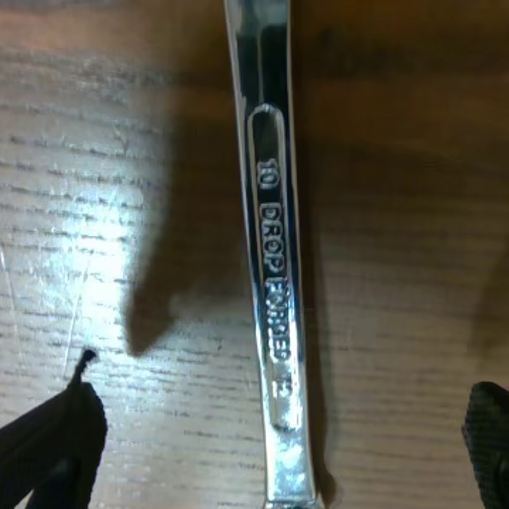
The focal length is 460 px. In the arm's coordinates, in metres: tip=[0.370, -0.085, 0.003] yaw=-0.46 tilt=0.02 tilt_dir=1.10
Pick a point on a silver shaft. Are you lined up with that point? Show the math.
Silver shaft: pixel (265, 190)
Going straight down, the gripper lands at: (280, 389)
Gap right in the picture: about -0.004 m
Gap up in the picture: about 0.046 m
Picture right, in the arm's axes = (cos(yaw), sin(yaw)) = (cos(-0.46), sin(-0.46)) = (0.896, -0.444)
Picture up, in the arm's axes = (-sin(yaw), cos(yaw)) = (0.444, 0.896)
Move = gap right * picture right + gap up * picture up = -0.004 * (0.896, -0.444) + 0.046 * (0.444, 0.896) = (0.017, 0.043) m
New position = tip + move = (0.370, -0.085) + (0.017, 0.043) = (0.387, -0.042) m
Distance to move = sqrt(0.017^2 + 0.043^2) = 0.046 m
Lined up (within 0.02 m)? 0.046 >= 0.02, so no
